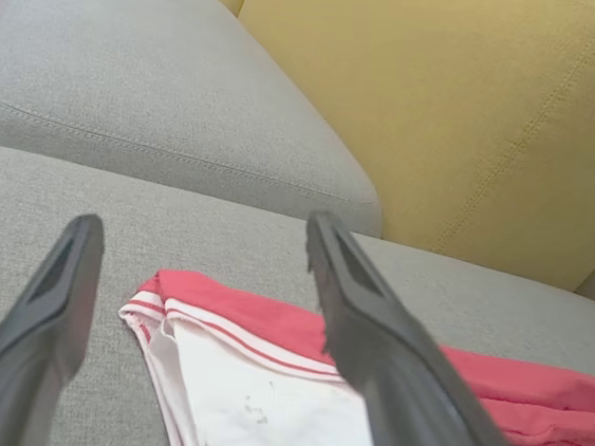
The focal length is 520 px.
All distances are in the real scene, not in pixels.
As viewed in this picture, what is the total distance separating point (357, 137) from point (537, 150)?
290 mm

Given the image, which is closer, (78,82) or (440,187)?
(78,82)

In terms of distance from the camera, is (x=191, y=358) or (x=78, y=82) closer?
(x=191, y=358)

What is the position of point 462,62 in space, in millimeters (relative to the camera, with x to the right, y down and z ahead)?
(220, -218, 732)

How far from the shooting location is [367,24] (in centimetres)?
94.1

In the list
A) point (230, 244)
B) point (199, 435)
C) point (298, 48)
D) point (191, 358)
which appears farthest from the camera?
point (298, 48)

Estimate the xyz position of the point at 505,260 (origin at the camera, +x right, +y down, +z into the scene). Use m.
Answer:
(0.272, 0.048, 0.750)

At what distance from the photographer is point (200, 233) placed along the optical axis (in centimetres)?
36.4

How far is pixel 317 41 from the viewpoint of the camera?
3.533 ft

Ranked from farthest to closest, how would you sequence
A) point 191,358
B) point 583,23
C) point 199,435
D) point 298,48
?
point 298,48 > point 583,23 > point 191,358 > point 199,435

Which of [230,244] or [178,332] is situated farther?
[230,244]

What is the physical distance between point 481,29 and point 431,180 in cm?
21.3

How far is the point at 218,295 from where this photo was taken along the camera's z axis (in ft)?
0.883

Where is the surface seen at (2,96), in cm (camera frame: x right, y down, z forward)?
(-29.7, -12.8, 47.3)

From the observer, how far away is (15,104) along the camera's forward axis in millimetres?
473

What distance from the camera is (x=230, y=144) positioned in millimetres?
603

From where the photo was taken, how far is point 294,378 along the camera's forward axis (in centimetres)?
25.2

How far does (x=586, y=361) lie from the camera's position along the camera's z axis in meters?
0.482

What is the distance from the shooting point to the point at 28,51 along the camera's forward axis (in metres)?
0.545

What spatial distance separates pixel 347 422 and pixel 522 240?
564 millimetres

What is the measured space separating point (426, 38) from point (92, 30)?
494 mm

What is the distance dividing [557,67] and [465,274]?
281 mm
